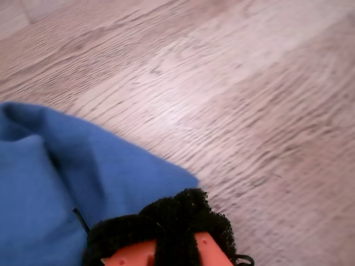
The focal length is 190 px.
Of the spot at pixel (281, 60) and the spot at pixel (335, 164), the more distant from the viewpoint is the spot at pixel (281, 60).
From the viewpoint of this photo, the shirt at (66, 183) is 4.7 inches away.
The spot at pixel (298, 162) has a depth from the camera of 4.8 inches.
The distance from the camera to the spot at pixel (72, 103) comes out to 6.6 inches.
